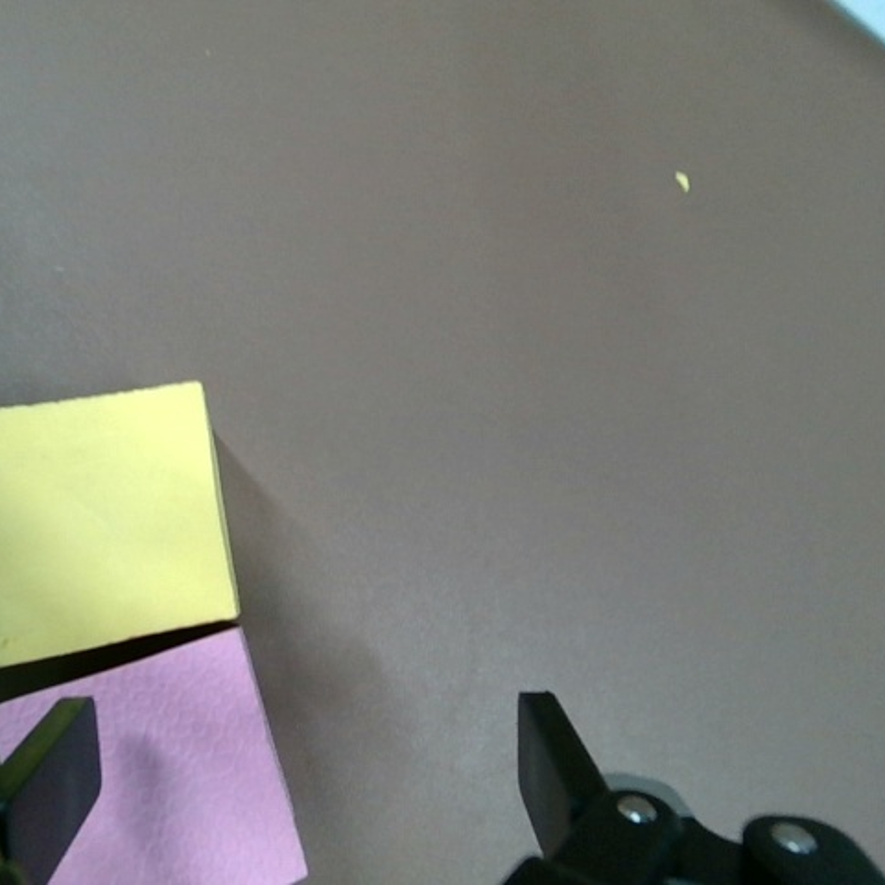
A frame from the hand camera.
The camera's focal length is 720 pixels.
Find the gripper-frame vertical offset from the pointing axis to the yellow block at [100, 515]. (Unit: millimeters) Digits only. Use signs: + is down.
-40
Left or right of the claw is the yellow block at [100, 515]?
left
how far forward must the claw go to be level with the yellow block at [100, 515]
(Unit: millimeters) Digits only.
21
